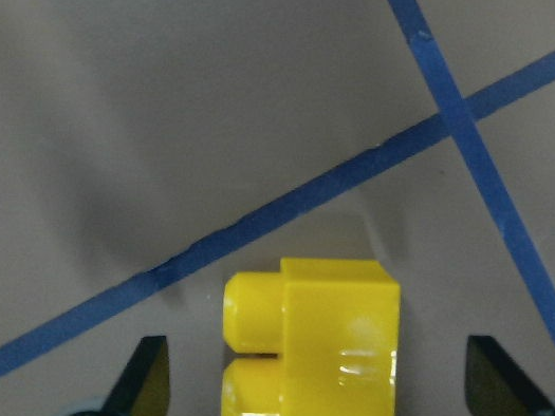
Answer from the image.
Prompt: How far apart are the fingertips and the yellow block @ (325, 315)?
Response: approx. 1.0 centimetres

